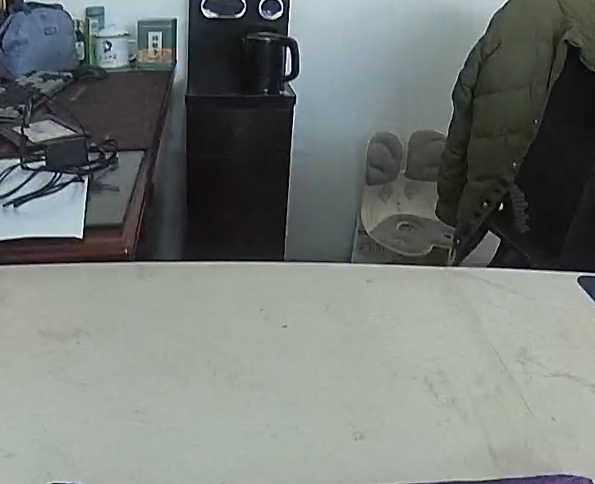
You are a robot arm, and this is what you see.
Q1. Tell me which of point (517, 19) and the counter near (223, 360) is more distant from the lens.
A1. point (517, 19)

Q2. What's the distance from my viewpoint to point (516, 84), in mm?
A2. approximately 1215 millimetres

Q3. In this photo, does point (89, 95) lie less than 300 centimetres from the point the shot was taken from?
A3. yes

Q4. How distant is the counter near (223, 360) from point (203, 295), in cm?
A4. approximately 9.6 centimetres

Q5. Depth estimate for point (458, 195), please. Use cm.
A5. approximately 141.6 centimetres

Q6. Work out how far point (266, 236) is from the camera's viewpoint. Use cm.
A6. approximately 179.1 centimetres

